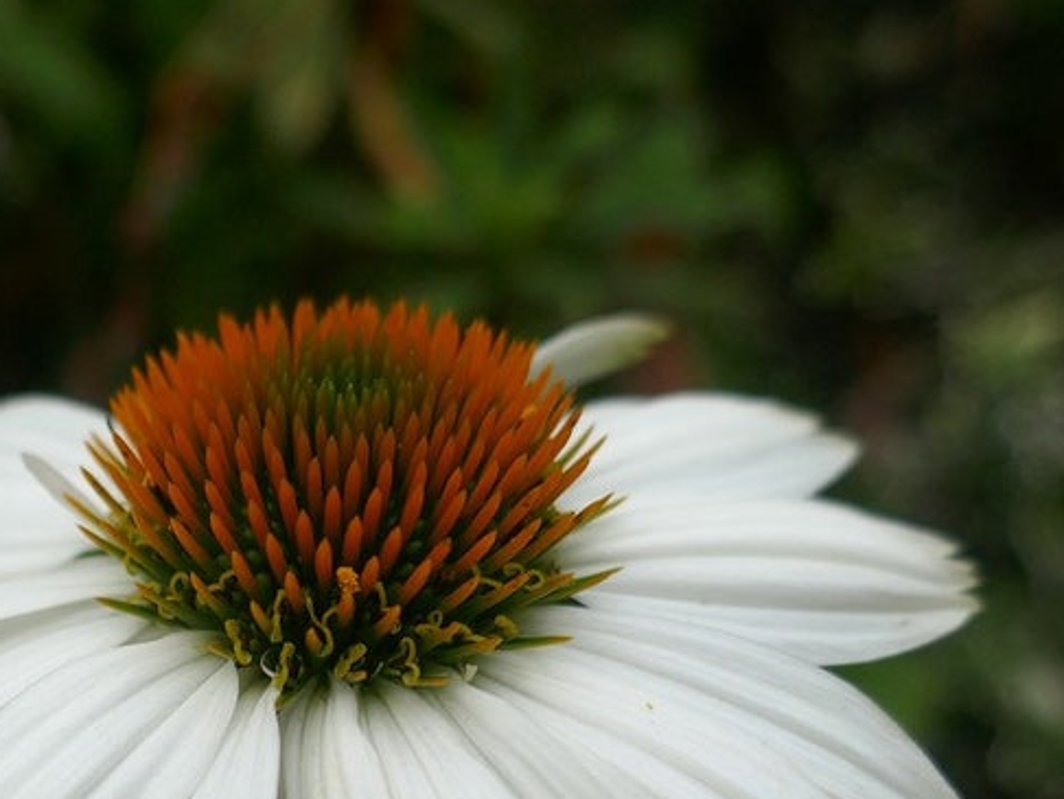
The spiky cone florets is roughly 4 centimeters across.
